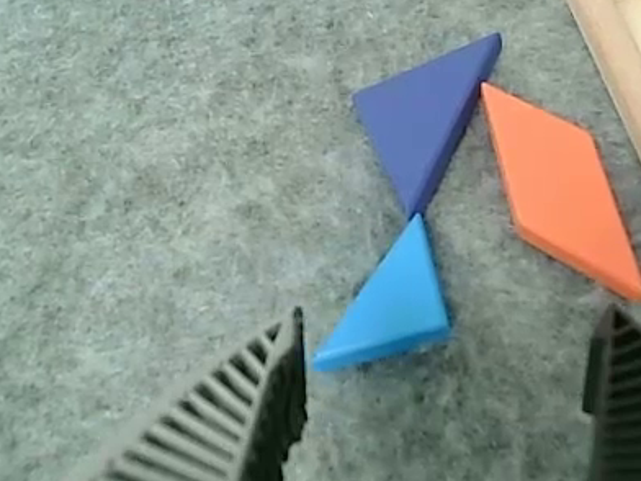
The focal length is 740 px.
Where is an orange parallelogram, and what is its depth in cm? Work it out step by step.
Location: (564, 188)
Opposite edges: (510, 210), (608, 176)
Apparent size = sqrt((608 - 510)**2 + (210 - 176)**2) = 104 px
Real size ~ 2.7 cm
Depth = focal length * real size / apparent size = 740 * 2.7 / 104 = 19.2 cm
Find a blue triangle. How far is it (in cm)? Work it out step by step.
Location: (396, 308)
Opposite edges: (362, 288), (434, 341)
Apparent size = sqrt((434 - 362)**2 + (341 - 288)**2) = 89 px
Real size ~ 2.3 cm
Depth = focal length * real size / apparent size = 740 * 2.3 / 89 = 19.1 cm
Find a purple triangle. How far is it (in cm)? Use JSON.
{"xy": [427, 112], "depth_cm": 21.1}
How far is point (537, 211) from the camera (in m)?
0.188
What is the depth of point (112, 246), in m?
0.214
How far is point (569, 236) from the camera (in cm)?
18.4
